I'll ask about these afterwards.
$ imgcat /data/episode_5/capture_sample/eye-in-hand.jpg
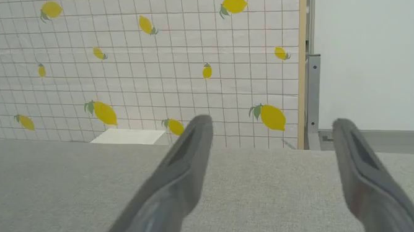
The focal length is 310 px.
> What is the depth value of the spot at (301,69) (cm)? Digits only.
88.9
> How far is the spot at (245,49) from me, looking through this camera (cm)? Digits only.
92.4
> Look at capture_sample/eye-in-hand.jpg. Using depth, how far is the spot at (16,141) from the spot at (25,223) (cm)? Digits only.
29.4
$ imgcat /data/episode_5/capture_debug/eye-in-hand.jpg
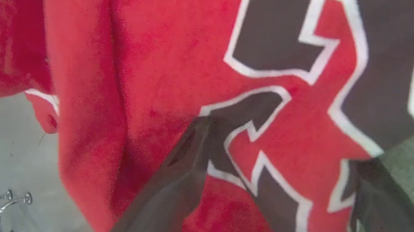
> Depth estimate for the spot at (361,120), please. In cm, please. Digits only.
6.7
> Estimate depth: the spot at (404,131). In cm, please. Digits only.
6.2
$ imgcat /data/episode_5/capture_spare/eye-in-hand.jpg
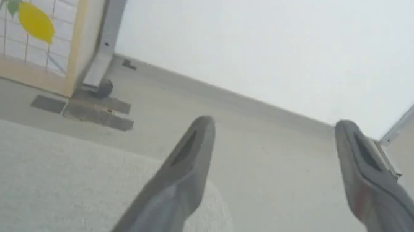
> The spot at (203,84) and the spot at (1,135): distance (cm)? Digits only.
80.0
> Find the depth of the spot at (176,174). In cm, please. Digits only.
9.1
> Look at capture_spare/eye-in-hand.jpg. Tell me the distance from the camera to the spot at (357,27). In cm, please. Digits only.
95.8
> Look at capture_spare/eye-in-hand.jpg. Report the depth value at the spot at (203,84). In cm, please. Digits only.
113.2
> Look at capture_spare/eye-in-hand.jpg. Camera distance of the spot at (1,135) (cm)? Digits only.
37.2
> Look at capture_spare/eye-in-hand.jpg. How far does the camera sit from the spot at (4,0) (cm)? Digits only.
76.2
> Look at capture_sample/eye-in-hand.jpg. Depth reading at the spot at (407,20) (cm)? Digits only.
91.0
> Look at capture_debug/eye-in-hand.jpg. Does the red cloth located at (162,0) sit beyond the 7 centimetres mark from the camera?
Yes
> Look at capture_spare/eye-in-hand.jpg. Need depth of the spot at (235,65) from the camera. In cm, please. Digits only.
107.2
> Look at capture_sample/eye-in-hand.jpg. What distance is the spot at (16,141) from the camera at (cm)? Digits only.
62.4
